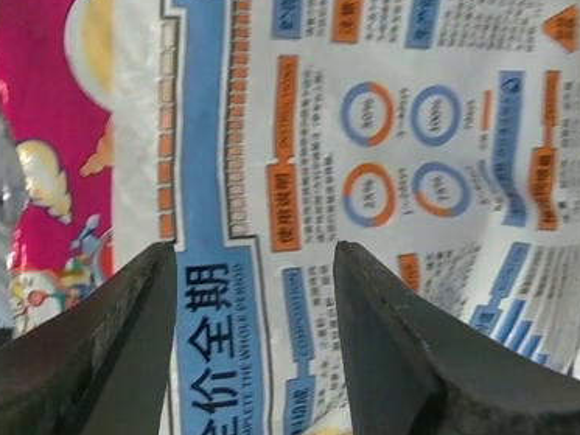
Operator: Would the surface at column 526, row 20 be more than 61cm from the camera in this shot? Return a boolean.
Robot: False
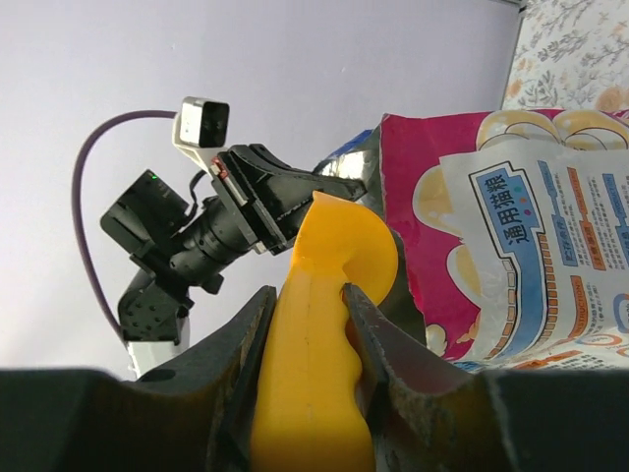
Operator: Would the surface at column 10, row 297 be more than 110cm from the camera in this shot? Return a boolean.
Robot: False
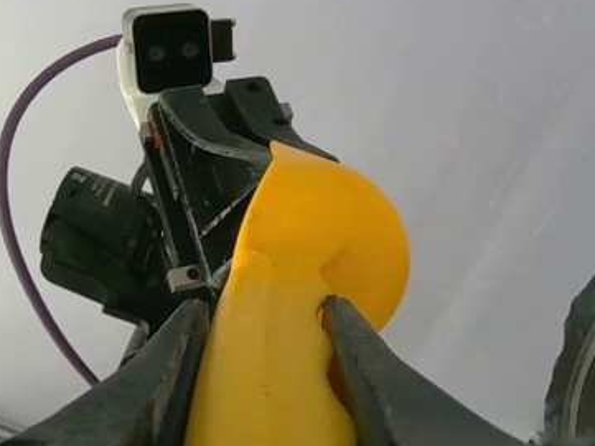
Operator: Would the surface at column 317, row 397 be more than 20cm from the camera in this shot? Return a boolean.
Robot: False
